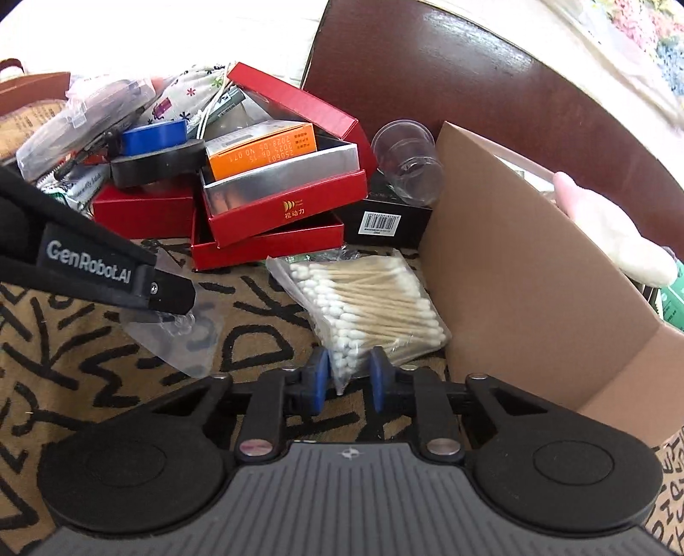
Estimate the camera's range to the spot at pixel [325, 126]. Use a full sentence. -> Along the camera's viewing axis, the spot at pixel [325, 126] is 0.203 m out.
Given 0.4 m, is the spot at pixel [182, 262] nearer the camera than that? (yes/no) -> Yes.
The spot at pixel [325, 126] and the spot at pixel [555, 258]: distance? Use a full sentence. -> The spot at pixel [325, 126] and the spot at pixel [555, 258] sit about 0.166 m from each other.
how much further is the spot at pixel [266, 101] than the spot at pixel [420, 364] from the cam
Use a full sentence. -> In this image, the spot at pixel [266, 101] is behind the spot at pixel [420, 364] by roughly 0.060 m.
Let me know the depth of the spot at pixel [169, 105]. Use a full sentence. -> The spot at pixel [169, 105] lies at roughly 0.232 m from the camera.
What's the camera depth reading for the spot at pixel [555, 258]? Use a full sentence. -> The distance between the camera and the spot at pixel [555, 258] comes out to 0.118 m.
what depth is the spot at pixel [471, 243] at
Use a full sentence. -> The camera sees the spot at pixel [471, 243] at a depth of 0.198 m.
